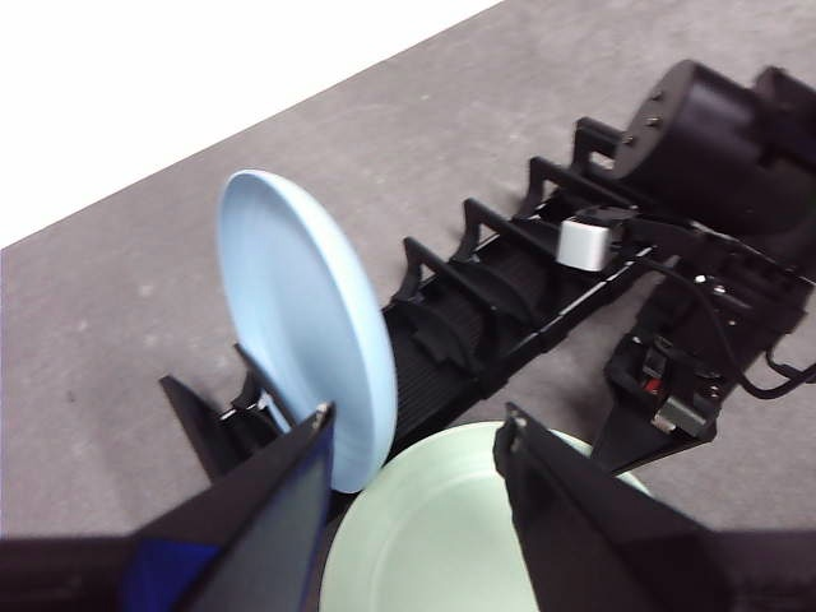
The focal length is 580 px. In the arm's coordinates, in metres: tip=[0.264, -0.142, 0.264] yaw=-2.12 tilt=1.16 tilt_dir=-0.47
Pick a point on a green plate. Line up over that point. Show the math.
Green plate: at (434, 536)
Where the gripper would land: below the image
Offset right in the image ≈ -0.037 m
Offset up in the image ≈ 0.095 m
Image right, in the arm's axes = (cos(yaw), sin(yaw)) = (cos(-2.12), sin(-2.12)) = (-0.522, -0.853)
Image up, in the arm's axes = (-sin(yaw), cos(yaw)) = (0.853, -0.522)
Move = offset right × image right + offset up × image up = -0.037 × (-0.522, -0.853) + 0.095 × (0.853, -0.522) = (0.100, -0.018) m
New position = tip + move = (0.264, -0.142) + (0.100, -0.018) = (0.364, -0.160) m
Distance to move = √(0.100² + (-0.018)²) = 0.102 m
Lined up before the move (within 0.02 m)? 0.102 ≥ 0.02, so no
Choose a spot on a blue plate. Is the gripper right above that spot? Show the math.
Blue plate: at (298, 320)
Where the gripper would land: below the image
Offset right in the image ≈ -0.113 m
Offset up in the image ≈ 0.211 m
Image right, in the arm's axes = (cos(yaw), sin(yaw)) = (cos(-2.12), sin(-2.12)) = (-0.522, -0.853)
Image up, in the arm's axes = (-sin(yaw), cos(yaw)) = (0.853, -0.522)
Move = offset right × image right + offset up × image up = -0.113 × (-0.522, -0.853) + 0.211 × (0.853, -0.522) = (0.239, -0.014) m
New position = tip + move = (0.264, -0.142) + (0.239, -0.014) = (0.503, -0.156) m
Distance to move = √(0.239² + (-0.014)²) = 0.239 m
Lined up (within 0.02 m)? 0.239 ≥ 0.02, so no
